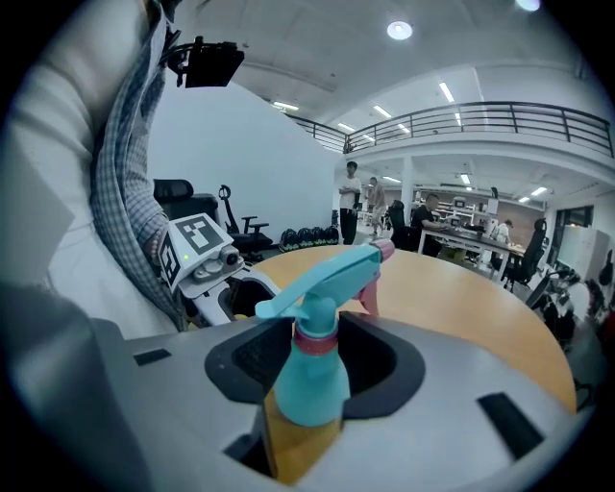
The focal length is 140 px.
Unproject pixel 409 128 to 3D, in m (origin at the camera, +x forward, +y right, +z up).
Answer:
(2.713, 2.521, 2.910)

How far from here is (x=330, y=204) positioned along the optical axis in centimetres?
328.6

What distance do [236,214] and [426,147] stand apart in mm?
4033

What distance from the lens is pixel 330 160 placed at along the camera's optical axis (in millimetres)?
2983

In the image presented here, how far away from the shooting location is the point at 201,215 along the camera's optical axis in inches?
7.00

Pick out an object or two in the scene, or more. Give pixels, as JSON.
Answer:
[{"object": "bottle", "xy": [312, 385]}]

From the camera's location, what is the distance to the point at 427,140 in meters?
2.262

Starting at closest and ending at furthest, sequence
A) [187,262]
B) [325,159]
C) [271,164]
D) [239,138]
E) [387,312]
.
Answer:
[187,262], [387,312], [239,138], [271,164], [325,159]

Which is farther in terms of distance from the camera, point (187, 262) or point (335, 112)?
point (335, 112)

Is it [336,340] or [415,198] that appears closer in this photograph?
[336,340]

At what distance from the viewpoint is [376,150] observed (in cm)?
342.7

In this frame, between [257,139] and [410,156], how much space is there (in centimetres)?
331.8

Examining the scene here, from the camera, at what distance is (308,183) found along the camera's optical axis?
108.25 inches

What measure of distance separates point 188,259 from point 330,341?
0.159 m

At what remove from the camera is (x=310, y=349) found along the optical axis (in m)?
0.091

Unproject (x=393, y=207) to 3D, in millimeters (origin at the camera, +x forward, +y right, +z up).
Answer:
(2247, 1400, 596)

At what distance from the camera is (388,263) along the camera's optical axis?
1.830 feet

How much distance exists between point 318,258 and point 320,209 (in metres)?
2.638
